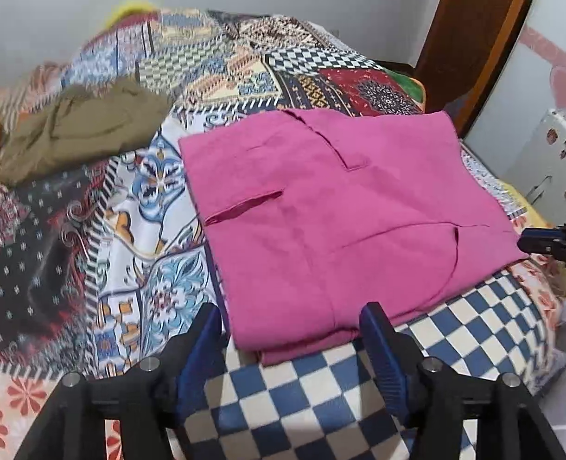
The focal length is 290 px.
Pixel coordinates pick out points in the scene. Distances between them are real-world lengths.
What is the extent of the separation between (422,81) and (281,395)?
2.53m

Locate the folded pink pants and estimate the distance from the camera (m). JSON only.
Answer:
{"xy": [336, 221], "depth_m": 0.156}

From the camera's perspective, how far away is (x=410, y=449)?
0.285ft

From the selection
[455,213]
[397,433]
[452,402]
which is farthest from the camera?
[455,213]

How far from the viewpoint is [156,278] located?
16.7 centimetres

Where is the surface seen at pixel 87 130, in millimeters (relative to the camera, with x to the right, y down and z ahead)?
(-253, -131, 290)

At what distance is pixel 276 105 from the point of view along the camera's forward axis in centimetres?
33.6

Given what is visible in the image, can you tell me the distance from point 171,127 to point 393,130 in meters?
0.24

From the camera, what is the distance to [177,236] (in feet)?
0.62

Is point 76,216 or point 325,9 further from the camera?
point 325,9

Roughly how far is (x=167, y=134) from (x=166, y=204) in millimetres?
101

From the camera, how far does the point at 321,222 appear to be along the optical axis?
15.5 centimetres

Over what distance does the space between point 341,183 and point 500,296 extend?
5.11 inches

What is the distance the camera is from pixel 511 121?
95.1cm

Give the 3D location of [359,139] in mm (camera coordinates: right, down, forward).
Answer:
(64, -77, 227)

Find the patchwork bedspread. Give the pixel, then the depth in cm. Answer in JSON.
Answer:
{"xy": [141, 226], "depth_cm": 21.5}

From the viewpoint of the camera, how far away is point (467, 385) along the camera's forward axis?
6.1cm

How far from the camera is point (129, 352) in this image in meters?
0.16

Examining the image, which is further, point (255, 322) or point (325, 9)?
point (325, 9)
